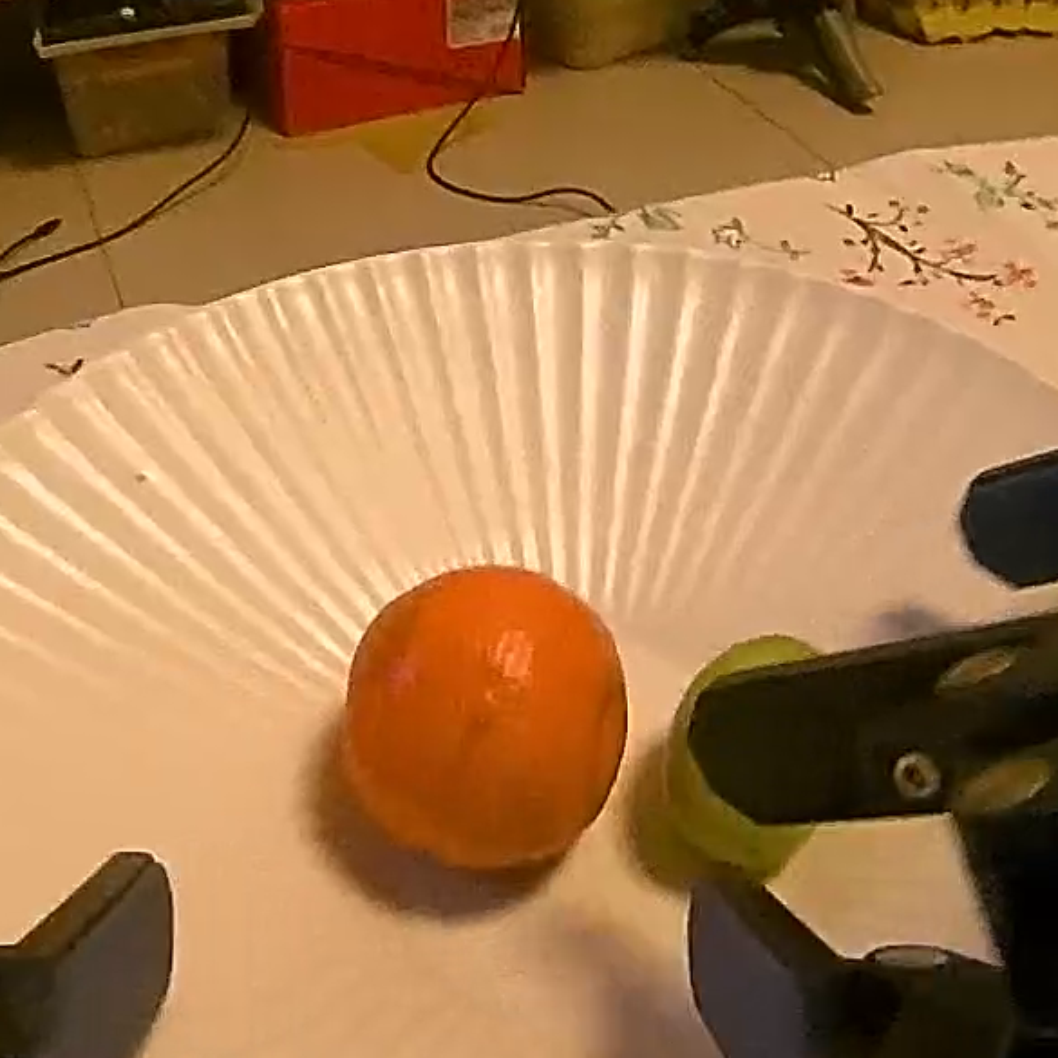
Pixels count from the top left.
Input: Quick one: is the orange fruit at pixel (x=485, y=718) under 0.6 inches wide?
Output: nope
Input: From where the camera stands, is the orange fruit at pixel (x=485, y=718) or the white fluted plate at pixel (x=103, y=644) closer?
Output: the orange fruit
